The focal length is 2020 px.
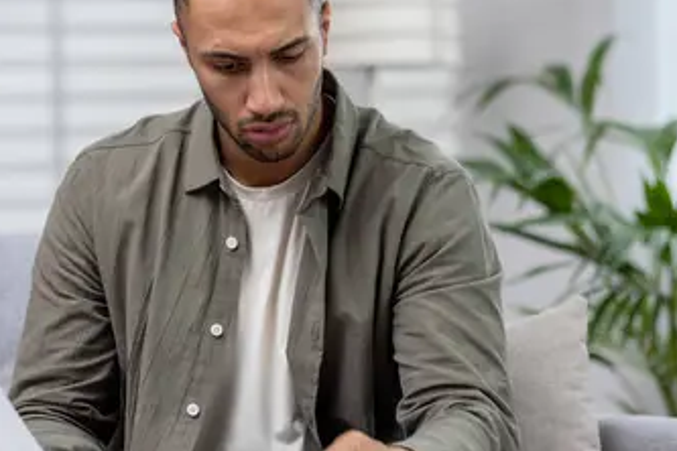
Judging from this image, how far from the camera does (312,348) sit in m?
2.07

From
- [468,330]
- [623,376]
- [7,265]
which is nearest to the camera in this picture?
[468,330]

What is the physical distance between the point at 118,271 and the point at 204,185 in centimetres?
13

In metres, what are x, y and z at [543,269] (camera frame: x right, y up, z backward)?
(0.35, -0.08, -3.50)

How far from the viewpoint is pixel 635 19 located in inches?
157

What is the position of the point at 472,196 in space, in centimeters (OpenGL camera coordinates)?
(14, 3, -212)

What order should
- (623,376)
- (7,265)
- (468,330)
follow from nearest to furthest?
(468,330), (7,265), (623,376)

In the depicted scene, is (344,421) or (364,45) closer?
(344,421)

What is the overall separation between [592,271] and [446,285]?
7.09ft

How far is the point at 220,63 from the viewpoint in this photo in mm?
2006

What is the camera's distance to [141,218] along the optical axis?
215cm

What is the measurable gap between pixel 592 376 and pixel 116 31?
4.17 ft

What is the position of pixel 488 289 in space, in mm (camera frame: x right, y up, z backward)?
(151, -65, -2048)

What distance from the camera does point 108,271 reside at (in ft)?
7.05

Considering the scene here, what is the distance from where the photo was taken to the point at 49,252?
86.0 inches

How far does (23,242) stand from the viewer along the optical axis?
2718mm

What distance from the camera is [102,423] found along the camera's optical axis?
2.14 m

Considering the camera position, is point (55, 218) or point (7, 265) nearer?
point (55, 218)

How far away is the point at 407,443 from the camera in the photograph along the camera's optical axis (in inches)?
69.4

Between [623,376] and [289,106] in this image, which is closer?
[289,106]

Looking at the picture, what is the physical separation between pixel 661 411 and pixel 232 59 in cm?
188

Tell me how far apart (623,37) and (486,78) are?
550 mm

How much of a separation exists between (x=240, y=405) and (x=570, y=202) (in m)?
1.41
